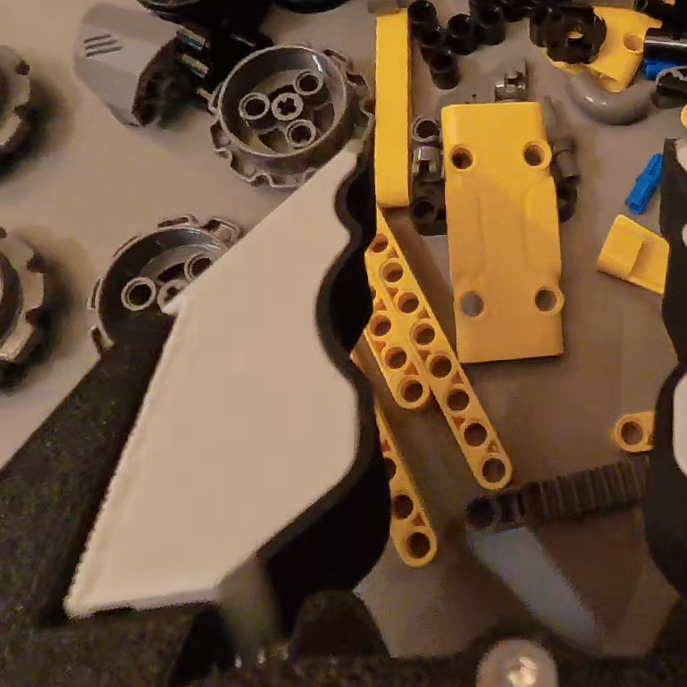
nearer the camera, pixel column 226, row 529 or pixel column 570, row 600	pixel column 226, row 529
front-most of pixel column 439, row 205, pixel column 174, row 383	pixel column 174, row 383
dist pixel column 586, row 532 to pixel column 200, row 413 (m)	0.096
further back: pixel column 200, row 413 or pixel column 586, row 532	pixel column 586, row 532
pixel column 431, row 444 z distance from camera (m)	0.160
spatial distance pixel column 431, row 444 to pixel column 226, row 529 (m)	0.090
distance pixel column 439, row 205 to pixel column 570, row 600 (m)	0.088
